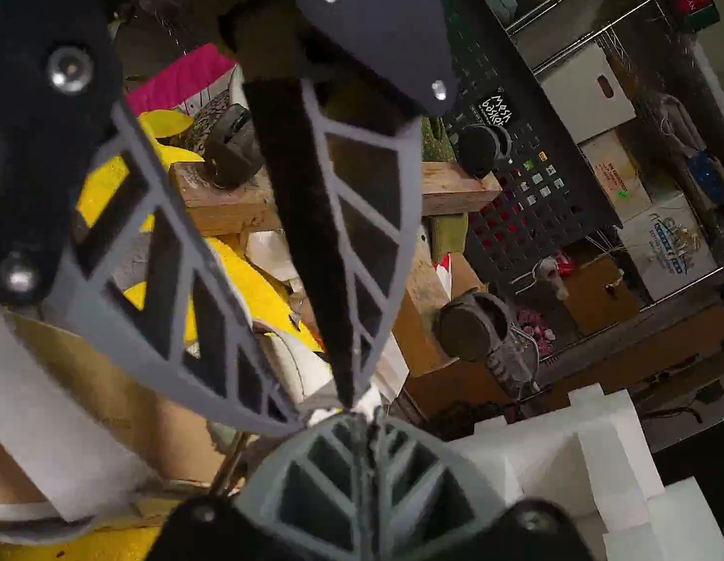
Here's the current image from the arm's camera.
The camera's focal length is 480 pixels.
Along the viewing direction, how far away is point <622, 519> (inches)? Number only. 31
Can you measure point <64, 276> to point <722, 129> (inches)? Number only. 95
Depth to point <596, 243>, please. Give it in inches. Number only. 83
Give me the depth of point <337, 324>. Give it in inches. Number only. 4
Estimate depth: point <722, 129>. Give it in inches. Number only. 71
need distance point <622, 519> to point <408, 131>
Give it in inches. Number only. 38
